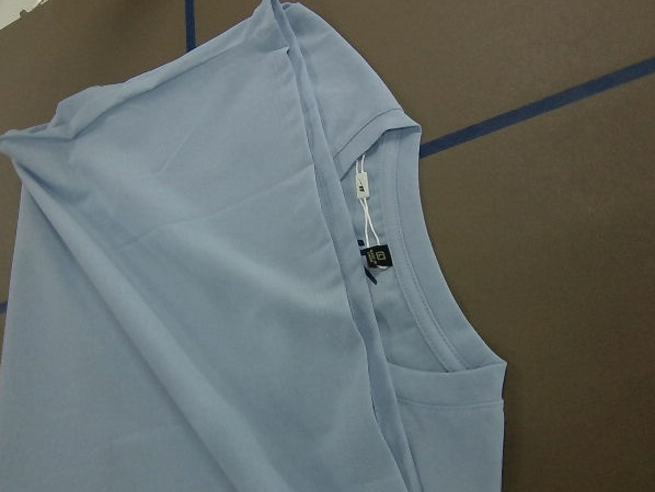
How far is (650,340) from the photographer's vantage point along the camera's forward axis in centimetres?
23.5

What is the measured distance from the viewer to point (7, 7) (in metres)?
0.914

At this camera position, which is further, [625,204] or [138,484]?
[138,484]

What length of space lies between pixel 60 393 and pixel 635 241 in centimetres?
38.4

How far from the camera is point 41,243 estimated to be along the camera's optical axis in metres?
0.443

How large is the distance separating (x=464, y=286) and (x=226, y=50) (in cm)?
30.1

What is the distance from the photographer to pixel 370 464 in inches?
10.35

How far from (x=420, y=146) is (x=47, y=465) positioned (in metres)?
0.333

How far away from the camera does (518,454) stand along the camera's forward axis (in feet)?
0.789

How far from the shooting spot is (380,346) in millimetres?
286

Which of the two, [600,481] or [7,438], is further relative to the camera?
[7,438]

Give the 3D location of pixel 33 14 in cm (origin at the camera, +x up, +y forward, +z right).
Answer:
(28.4, 62.4, -36.1)

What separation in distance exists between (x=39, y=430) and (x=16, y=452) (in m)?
0.023

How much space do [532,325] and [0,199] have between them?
495 millimetres

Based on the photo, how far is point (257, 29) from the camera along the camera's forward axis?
0.438m

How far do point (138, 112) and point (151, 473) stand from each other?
30.8 cm

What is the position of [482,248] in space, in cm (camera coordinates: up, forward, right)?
(-0.1, 28.6, 8.8)

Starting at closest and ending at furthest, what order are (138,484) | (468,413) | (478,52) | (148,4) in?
(468,413)
(138,484)
(478,52)
(148,4)

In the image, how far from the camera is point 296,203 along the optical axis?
34.8 centimetres

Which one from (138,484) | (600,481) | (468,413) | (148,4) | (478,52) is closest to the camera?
(600,481)

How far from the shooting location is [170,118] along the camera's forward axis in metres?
0.440

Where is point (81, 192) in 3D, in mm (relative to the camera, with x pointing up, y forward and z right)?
(47, 450, -217)

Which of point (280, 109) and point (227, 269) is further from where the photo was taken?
point (280, 109)
